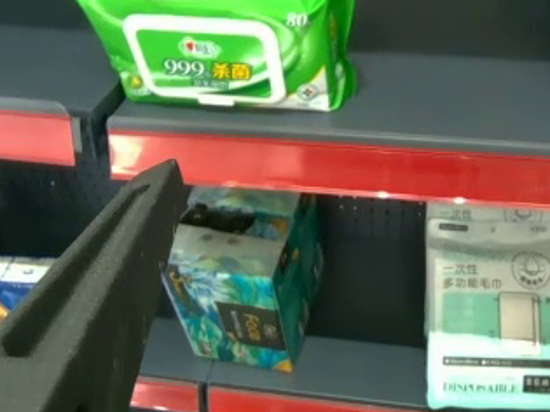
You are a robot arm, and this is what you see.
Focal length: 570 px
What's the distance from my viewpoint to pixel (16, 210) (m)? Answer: Approx. 0.915 metres.
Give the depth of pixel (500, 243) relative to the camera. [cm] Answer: Approx. 69.4 centimetres.
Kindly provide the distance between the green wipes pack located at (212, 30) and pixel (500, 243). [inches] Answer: Approx. 18.3 inches.
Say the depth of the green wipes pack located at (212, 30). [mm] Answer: Approx. 410 millimetres.
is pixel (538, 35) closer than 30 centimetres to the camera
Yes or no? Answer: No.
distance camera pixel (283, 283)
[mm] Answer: Approx. 646 millimetres.
